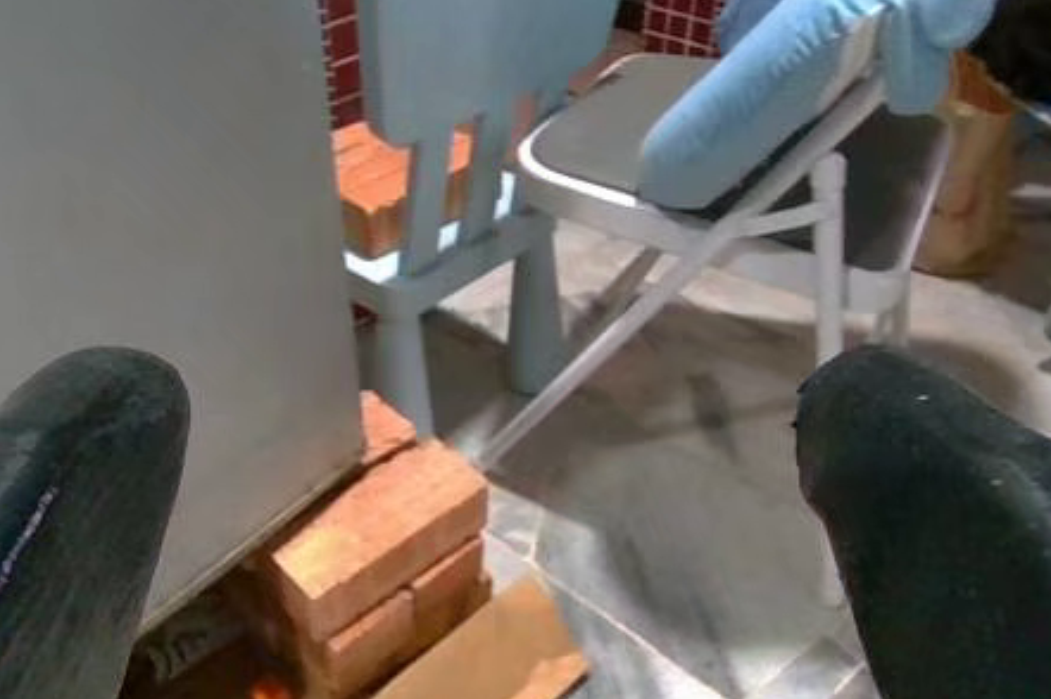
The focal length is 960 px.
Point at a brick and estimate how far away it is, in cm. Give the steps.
Location: (419, 505)
Edges: (284, 600), (471, 468)
Apparent size = √((471 - 284)² + (600 - 468)²) = 229 px
True size ≈ 21.2 cm
Depth = focal length · true size / apparent size = 960 · 21.2 / 229 = 88.9 cm
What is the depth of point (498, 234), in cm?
107.1
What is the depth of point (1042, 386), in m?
1.272
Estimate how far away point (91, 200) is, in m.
0.562
